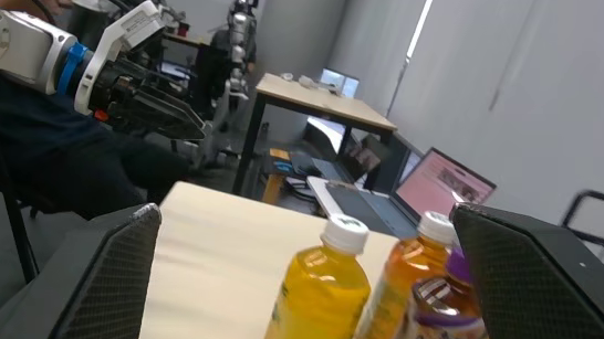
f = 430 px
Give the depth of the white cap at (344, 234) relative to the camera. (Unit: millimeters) 295 mm
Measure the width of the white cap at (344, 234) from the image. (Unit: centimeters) 2.9 cm
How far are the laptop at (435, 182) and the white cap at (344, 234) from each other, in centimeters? 103.7 cm
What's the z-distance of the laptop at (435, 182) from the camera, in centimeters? 124.7 cm
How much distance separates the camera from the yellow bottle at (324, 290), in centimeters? 29.4 cm
